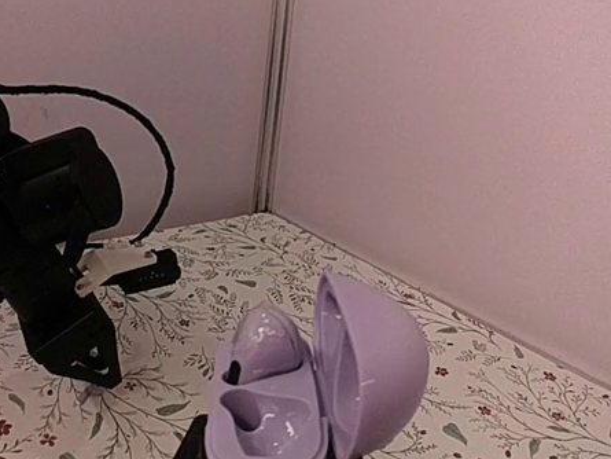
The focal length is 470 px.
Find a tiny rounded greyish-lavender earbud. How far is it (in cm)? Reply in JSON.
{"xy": [267, 341], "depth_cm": 8.6}
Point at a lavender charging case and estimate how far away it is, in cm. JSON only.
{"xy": [356, 392], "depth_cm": 6.7}
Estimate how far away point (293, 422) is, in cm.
7.4
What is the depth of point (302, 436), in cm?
6.9
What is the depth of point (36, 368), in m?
0.415
